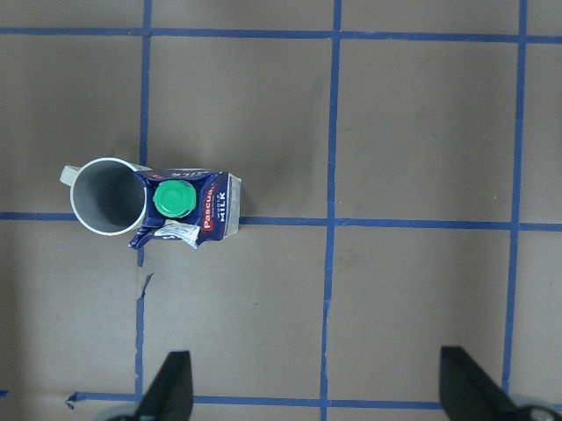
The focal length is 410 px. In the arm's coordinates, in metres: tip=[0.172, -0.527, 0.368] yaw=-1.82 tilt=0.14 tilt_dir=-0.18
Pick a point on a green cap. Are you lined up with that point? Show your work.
Green cap: pixel (174, 197)
Going straight down, the gripper lands at: (296, 262)
Offset right in the picture ≈ -0.102 m
Offset up in the picture ≈ 0.075 m
Picture right, in the arm's axes = (cos(yaw), sin(yaw)) = (cos(-1.82), sin(-1.82)) = (-0.247, -0.969)
Picture up, in the arm's axes = (-sin(yaw), cos(yaw)) = (0.969, -0.247)
Move = offset right × picture right + offset up × picture up = -0.102 × (-0.247, -0.969) + 0.075 × (0.969, -0.247) = (0.098, 0.080) m
Goal = tip + move = (0.172, -0.527) + (0.098, 0.080) = (0.270, -0.447) m
Distance to move = √(0.098² + 0.080²) = 0.127 m
Lined up (within 0.02 m)? 0.127 ≥ 0.02, so no
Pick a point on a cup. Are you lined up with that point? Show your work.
Cup: pixel (108, 196)
Going straight down, the gripper lands at: (296, 262)
Offset right in the picture ≈ -0.234 m
Offset up in the picture ≈ 0.090 m
Picture right, in the arm's axes = (cos(yaw), sin(yaw)) = (cos(-1.82), sin(-1.82)) = (-0.247, -0.969)
Picture up, in the arm's axes = (-sin(yaw), cos(yaw)) = (0.969, -0.247)
Move = offset right × picture right + offset up × picture up = -0.234 × (-0.247, -0.969) + 0.090 × (0.969, -0.247) = (0.145, 0.205) m
Goal = tip + move = (0.172, -0.527) + (0.145, 0.205) = (0.317, -0.322) m
Distance to move = √(0.145² + 0.205²) = 0.251 m
Lined up (within 0.02 m)? 0.251 ≥ 0.02, so no
